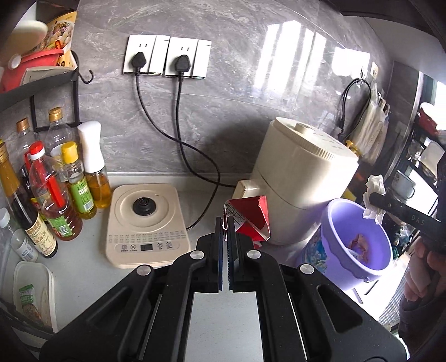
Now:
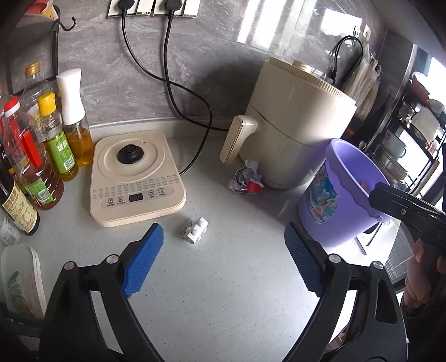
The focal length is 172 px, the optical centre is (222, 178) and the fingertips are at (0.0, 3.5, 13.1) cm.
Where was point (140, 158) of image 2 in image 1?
[153, 211]
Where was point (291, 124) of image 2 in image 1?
[289, 190]
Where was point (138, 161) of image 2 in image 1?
[151, 214]
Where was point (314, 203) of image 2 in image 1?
[308, 261]
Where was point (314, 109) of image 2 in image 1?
[310, 176]
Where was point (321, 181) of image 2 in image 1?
[316, 243]
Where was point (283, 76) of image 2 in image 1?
[284, 142]
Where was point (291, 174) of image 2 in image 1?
[290, 233]
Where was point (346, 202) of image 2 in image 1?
[335, 264]
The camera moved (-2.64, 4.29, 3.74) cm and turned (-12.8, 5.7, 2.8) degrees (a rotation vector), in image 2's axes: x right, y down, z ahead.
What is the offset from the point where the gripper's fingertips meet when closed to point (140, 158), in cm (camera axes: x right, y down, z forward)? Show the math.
Match in image 1: (153, 211)
Lens distortion: too large to triangulate
Estimated depth ≈ 30.7 cm
Right of the camera ≈ -16.0 cm
Down from the camera ≈ -4.0 cm
Offset = (right, down, depth) - fingertips = (-16.0, -4.0, 30.7) - (0.0, 3.5, 13.1) = (-16.0, -7.5, 17.6) cm
Between the fingers? no
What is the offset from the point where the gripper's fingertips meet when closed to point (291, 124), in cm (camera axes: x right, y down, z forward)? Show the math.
Match in image 1: (289, 190)
Lens distortion: too large to triangulate
Estimated depth ≈ 27.2 cm
Right of the camera ≈ 12.0 cm
Down from the camera ≈ -9.4 cm
Offset = (right, down, depth) - fingertips = (12.0, -9.4, 27.2) - (0.0, 3.5, 13.1) = (12.0, -12.9, 14.1) cm
Between the fingers? no
